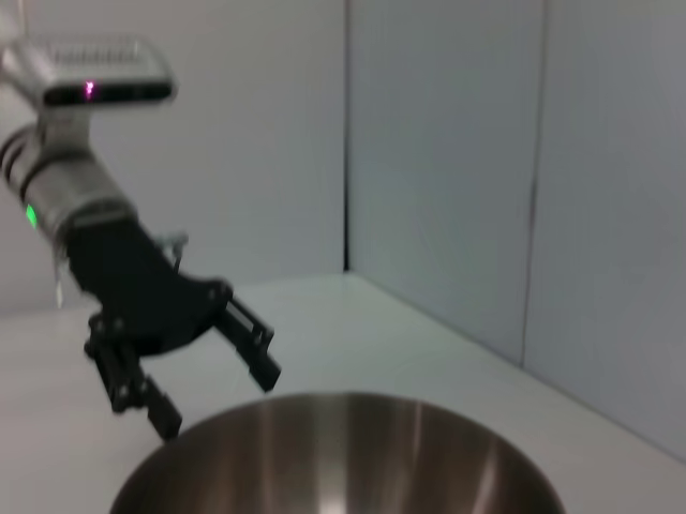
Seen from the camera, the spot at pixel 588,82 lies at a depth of 0.540 meters.
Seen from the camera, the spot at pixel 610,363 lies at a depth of 0.564 meters.
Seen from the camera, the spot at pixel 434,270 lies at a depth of 0.792 meters.
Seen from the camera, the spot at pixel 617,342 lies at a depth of 0.553 meters.
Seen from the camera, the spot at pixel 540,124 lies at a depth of 0.598 meters.
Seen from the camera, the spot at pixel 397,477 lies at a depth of 0.404 meters.
